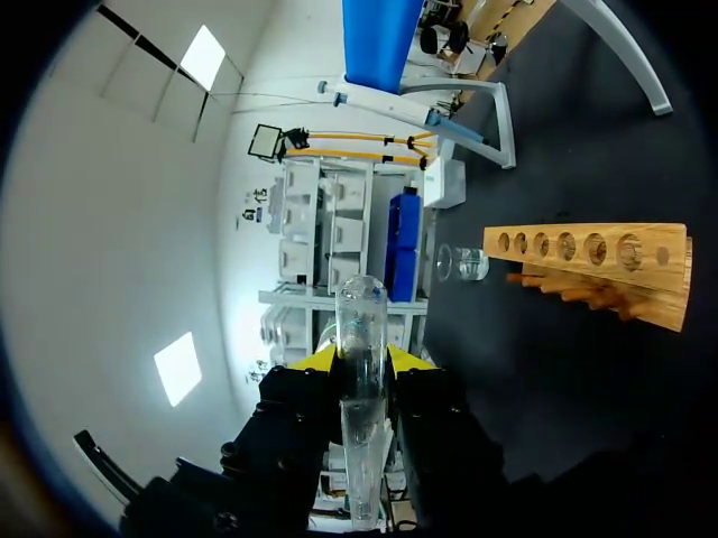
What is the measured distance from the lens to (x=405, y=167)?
216.0 centimetres

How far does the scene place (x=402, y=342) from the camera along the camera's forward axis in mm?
1975

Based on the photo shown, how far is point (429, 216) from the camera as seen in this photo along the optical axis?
212.1 centimetres

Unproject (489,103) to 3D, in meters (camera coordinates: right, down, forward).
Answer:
(0.245, -0.308, 0.336)

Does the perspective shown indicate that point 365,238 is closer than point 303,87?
Yes

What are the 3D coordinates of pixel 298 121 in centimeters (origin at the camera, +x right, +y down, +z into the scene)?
(-70.4, -152.2, 218.1)

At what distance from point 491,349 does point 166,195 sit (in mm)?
2300

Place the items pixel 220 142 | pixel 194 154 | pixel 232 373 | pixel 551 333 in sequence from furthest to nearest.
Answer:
pixel 232 373 > pixel 220 142 > pixel 194 154 > pixel 551 333

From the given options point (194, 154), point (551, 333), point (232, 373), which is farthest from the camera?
point (232, 373)

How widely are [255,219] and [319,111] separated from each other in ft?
4.468

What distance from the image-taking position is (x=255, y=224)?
2316 mm

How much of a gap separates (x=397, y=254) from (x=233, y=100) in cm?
269.5

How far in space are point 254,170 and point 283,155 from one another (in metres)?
0.901

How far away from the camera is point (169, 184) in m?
1.447

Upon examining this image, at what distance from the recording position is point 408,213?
173.6cm

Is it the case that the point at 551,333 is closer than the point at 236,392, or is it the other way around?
the point at 551,333

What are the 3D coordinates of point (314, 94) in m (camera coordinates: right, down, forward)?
(-0.557, -1.893, 2.157)

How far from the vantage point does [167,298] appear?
1.555 meters

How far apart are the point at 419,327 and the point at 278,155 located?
6.286ft

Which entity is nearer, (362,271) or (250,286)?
(362,271)

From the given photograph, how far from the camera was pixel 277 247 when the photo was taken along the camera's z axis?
234.7 cm

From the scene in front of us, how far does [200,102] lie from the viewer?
1508mm

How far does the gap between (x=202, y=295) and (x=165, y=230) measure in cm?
91.0
